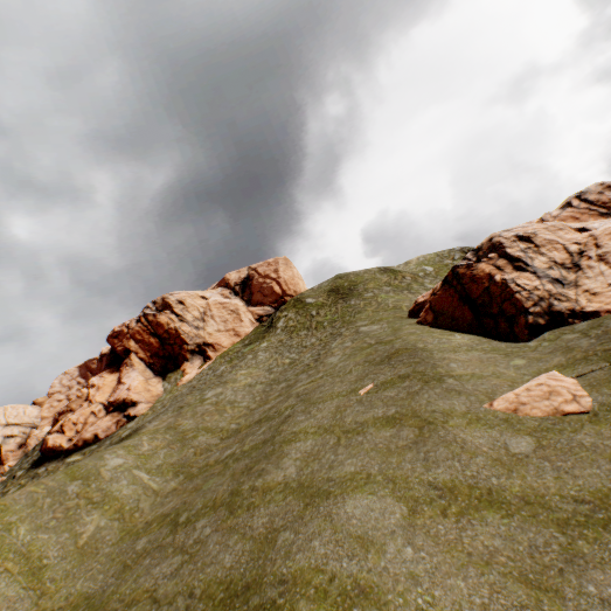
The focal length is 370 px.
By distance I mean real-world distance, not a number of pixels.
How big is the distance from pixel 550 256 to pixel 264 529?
19639mm

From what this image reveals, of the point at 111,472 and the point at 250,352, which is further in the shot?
the point at 250,352

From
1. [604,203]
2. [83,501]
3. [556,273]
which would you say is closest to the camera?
[83,501]

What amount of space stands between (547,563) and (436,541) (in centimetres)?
209

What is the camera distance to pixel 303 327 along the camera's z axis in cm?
3858

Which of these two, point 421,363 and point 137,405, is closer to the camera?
point 421,363

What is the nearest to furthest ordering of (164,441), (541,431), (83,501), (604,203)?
1. (541,431)
2. (83,501)
3. (164,441)
4. (604,203)

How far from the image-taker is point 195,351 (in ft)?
150

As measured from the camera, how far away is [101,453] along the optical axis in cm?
2177

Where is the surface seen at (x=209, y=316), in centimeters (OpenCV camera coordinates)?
(-1222, 129, 4897)

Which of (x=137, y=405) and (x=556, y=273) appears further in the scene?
(x=137, y=405)

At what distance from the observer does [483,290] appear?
21.1 metres

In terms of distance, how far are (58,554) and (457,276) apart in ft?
77.9

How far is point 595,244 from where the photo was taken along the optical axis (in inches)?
753

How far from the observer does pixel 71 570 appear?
46.6ft

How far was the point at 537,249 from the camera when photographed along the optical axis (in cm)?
2095

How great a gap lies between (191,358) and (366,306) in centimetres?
2222

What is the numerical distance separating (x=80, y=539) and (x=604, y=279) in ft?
83.0

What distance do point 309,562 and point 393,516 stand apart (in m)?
2.21

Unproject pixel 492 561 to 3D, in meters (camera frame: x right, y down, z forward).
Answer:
(3.75, 5.09, 7.58)

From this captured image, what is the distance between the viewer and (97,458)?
815 inches

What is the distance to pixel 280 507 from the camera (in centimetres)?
1151

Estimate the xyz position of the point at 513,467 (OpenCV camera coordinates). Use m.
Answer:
(5.45, 4.23, 9.75)
